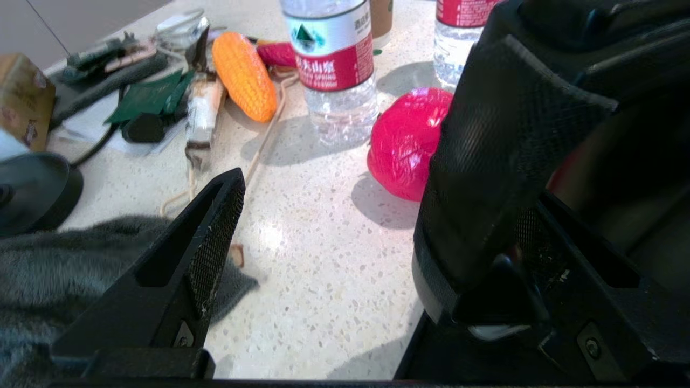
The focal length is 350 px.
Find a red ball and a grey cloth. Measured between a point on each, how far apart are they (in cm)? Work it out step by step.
Red ball: pixel (406, 143), depth ≈ 22.2 cm
Grey cloth: pixel (64, 258), depth ≈ 21.9 cm
Gap in the image plane ≈ 22.9 cm
Depth gap = 22.2 − 21.9 = 0.3 cm
Distance = √(gap in the image plane² + depth gap²) = √(22.9² + 0.3²) = 22.9 cm
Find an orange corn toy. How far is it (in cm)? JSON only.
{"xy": [244, 75], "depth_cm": 35.2}
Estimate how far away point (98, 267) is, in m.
0.223
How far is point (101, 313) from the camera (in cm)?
7.0
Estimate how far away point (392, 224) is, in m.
0.258
